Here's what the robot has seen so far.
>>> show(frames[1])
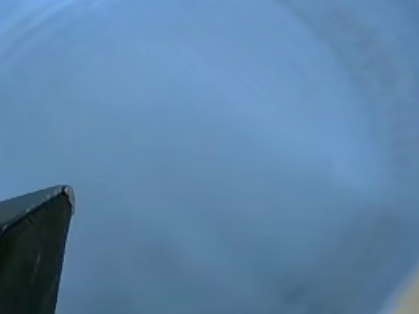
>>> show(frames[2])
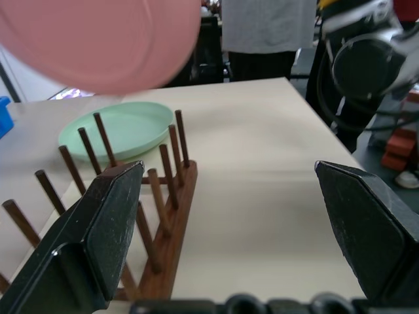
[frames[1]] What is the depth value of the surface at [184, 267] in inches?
~7.9 in
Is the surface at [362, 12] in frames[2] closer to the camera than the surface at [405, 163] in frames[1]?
no
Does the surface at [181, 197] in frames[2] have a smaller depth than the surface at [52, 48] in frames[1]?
no
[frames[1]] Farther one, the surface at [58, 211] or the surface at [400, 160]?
the surface at [400, 160]
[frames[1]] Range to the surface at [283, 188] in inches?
~8.2 in
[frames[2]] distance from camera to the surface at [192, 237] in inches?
~11.3 in
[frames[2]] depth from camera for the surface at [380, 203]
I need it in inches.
~2.7 in
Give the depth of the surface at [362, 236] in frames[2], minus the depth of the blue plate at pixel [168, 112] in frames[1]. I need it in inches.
-6.4 in
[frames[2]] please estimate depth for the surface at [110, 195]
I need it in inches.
~2.9 in
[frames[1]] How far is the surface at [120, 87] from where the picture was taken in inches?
~9.7 in
